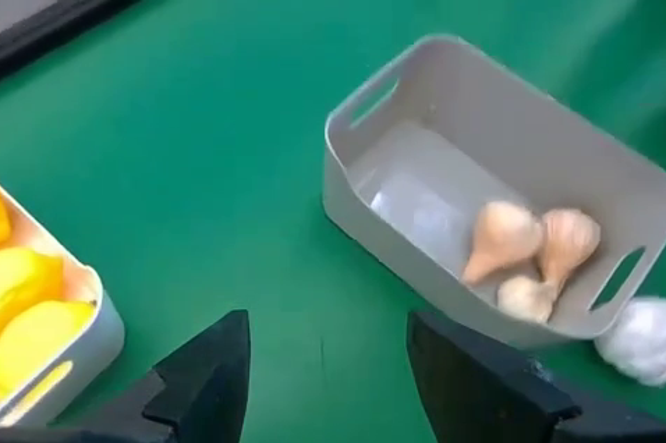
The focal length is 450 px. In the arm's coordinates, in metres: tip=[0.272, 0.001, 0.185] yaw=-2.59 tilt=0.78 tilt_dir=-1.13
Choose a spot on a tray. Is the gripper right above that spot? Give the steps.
Tray: at (503, 181)
Going straight down, the gripper lands at: (267, 412)
Error right in the picture ≈ 0.186 m
Error up in the picture ≈ 0.177 m
Picture right, in the arm's axes = (cos(yaw), sin(yaw)) = (cos(-2.59), sin(-2.59)) = (-0.852, -0.524)
Picture up, in the arm's axes = (-sin(yaw), cos(yaw)) = (0.524, -0.852)
Move = error right × picture right + error up × picture up = 0.186 × (-0.852, -0.524) + 0.177 × (0.524, -0.852) = (-0.066, -0.248) m
Goal = tip + move = (0.272, 0.001) + (-0.066, -0.248) = (0.206, -0.247) m
Distance to move = √((-0.066)² + (-0.248)²) = 0.257 m
Lined up (within 0.02 m)? 0.257 ≥ 0.02, so no
